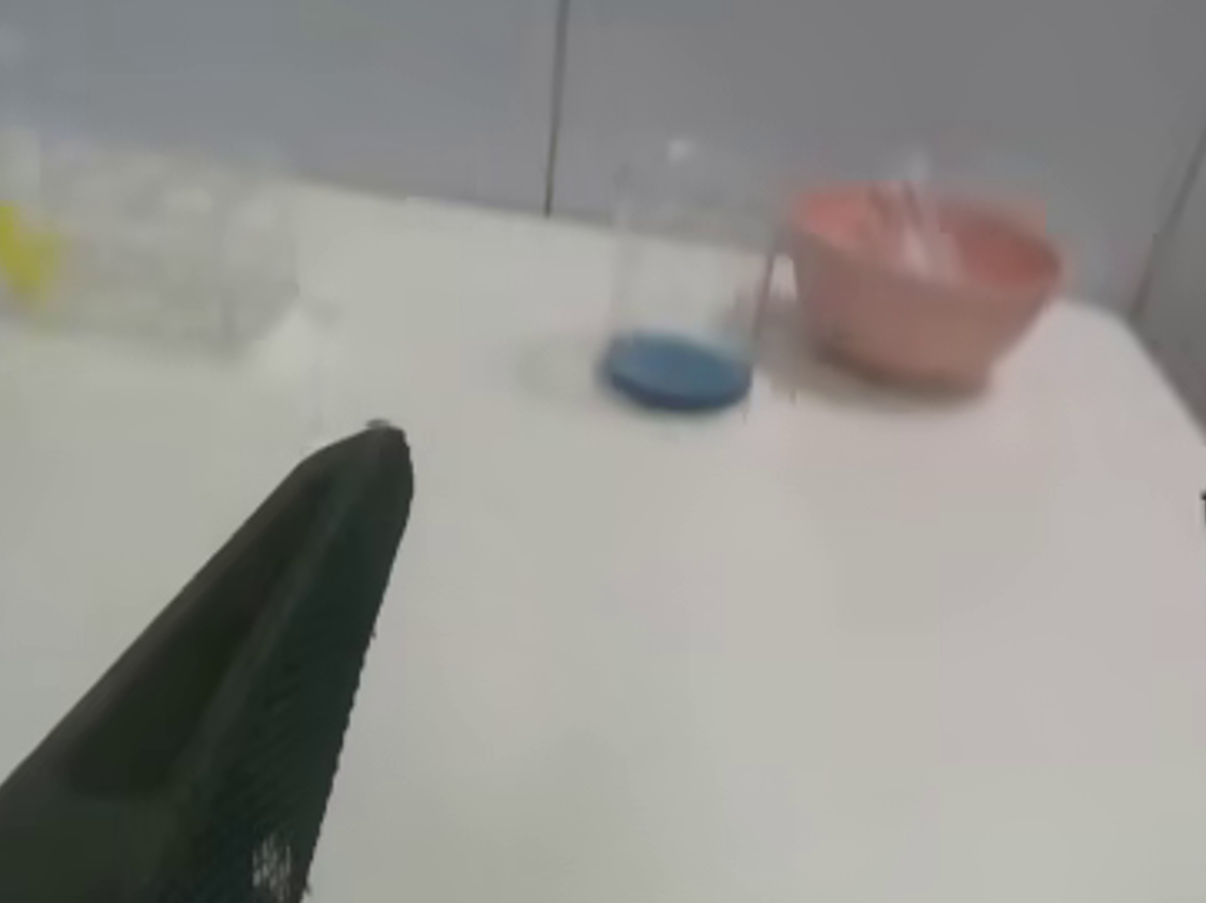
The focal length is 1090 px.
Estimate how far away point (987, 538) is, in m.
0.462
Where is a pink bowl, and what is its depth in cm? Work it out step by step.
Pixel: (914, 328)
Edge pixels: (796, 276), (1044, 304)
Size in the image = sqrt((1044 - 796)^2 + (304 - 276)^2) = 250 px
Physical size ≈ 12.4 cm
Depth = focal length * physical size / size in the image = 1090 * 12.4 / 250 = 54.1 cm
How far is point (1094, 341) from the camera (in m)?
0.672
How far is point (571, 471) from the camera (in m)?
0.454
